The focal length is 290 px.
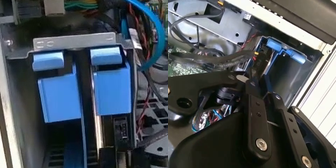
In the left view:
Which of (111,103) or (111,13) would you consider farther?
(111,13)

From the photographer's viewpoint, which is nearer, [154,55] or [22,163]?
[22,163]

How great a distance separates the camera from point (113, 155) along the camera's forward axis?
0.487 ft

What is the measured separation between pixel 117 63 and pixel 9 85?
0.058 metres

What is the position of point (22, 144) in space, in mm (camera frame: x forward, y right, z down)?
(173, -36, 36)

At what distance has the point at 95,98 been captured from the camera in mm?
163

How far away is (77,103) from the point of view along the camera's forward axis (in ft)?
0.537

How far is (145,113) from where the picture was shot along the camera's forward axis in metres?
0.275

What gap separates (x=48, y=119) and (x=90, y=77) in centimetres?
3.4

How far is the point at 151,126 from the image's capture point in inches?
9.80

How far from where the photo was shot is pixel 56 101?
16.2 centimetres

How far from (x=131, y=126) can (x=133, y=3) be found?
0.077 metres

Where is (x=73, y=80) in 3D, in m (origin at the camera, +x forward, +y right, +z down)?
(0.160, -0.006, -0.002)

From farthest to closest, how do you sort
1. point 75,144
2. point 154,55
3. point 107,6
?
1. point 75,144
2. point 107,6
3. point 154,55

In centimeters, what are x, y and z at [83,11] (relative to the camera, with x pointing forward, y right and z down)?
(23.1, -0.1, -6.0)

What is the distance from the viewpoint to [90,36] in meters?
0.153

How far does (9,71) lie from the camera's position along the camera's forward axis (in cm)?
15.1

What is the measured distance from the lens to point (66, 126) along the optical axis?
1.009 feet

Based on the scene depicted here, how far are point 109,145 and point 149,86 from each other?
0.144 metres

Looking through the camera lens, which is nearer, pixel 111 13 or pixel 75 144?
pixel 111 13

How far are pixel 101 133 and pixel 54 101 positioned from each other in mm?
36

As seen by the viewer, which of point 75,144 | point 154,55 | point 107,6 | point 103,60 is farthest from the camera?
point 75,144

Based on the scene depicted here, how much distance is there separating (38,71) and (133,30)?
0.363ft
